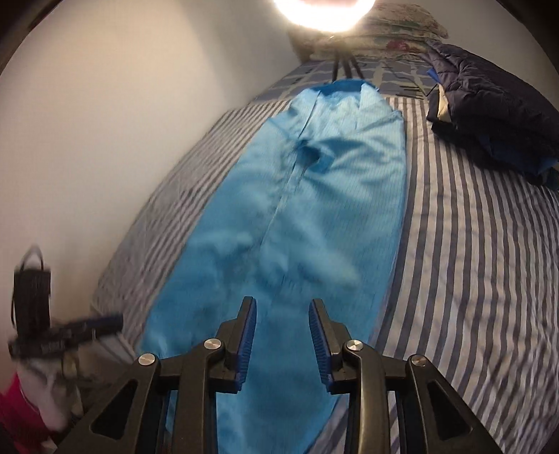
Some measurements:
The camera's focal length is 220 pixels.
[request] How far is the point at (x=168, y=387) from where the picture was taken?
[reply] 5.7 cm
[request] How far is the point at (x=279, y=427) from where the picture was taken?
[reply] 15.0 cm
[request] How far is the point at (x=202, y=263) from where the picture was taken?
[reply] 30.4 cm
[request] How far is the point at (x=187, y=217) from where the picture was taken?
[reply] 39.2 cm
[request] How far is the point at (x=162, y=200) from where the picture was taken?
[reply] 47.1 cm
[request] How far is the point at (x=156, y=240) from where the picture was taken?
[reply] 38.9 cm
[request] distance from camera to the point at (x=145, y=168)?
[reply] 52.9 cm
